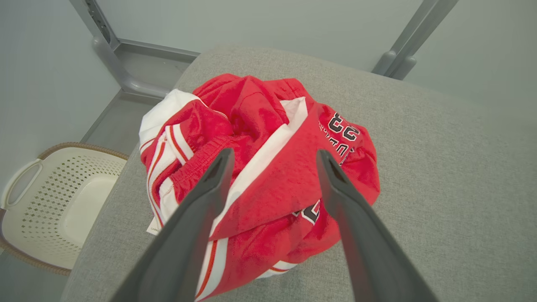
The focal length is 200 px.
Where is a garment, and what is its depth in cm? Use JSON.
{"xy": [272, 185], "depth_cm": 16.7}
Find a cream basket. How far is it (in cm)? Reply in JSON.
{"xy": [55, 180], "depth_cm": 49.1}
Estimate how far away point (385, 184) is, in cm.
26.2
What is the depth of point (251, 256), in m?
0.167
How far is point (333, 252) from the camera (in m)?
0.221
